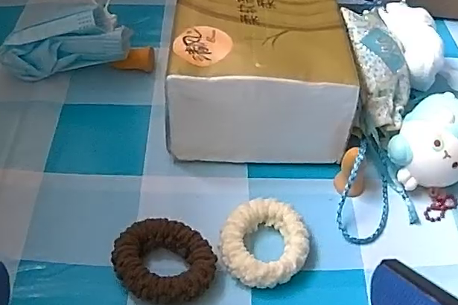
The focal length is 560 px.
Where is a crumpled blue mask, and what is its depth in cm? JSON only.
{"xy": [64, 39], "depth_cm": 33.4}
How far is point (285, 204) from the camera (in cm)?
27.0
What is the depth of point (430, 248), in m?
0.262
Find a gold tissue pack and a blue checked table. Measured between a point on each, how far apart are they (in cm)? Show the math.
Gold tissue pack: at (261, 57), depth ≈ 27.2 cm
Blue checked table: at (79, 139), depth ≈ 32.0 cm
Difference in the image plane ≈ 10.8 cm
Depth difference = 32.0 - 27.2 = 4.8 cm
Distance = sqrt(difference in the image plane^2 + depth difference^2) = sqrt(10.8^2 + 4.8^2) = 11.8 cm
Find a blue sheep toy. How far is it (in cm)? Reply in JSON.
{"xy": [436, 146], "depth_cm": 26.3}
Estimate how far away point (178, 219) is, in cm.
28.0
